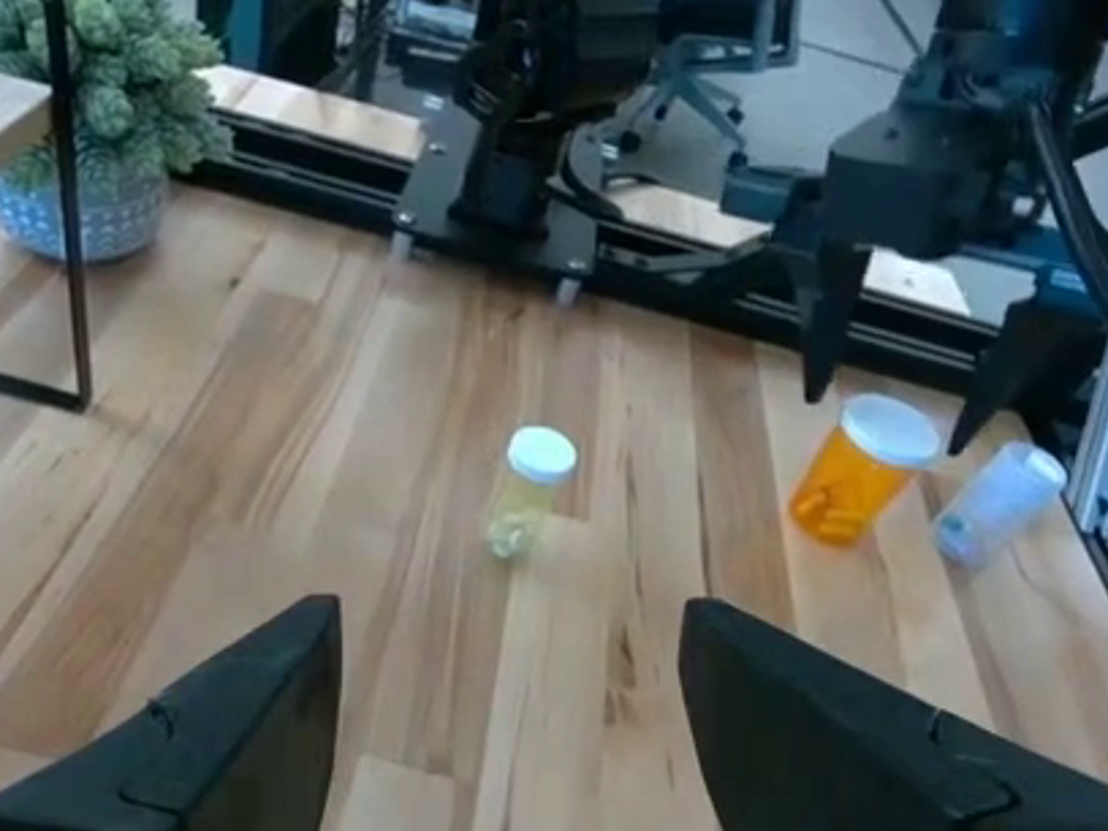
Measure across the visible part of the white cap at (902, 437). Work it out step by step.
Physical size: about 4.6 cm
Opposite edges: (843, 408), (938, 455)
Size in pixels = sqrt((938 - 843)^2 + (455 - 408)^2) = 106 px
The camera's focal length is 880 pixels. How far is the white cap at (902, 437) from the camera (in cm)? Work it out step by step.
Depth = focal length * physical size / size in pixels = 880 * 4.6 / 106 = 38.2 cm
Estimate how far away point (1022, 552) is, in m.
0.462
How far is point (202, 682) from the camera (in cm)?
7.9
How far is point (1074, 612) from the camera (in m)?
0.437
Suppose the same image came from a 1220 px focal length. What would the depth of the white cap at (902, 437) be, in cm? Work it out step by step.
Depth = focal length * physical size / size in pixels = 1220 * 4.6 / 106 = 52.9 cm
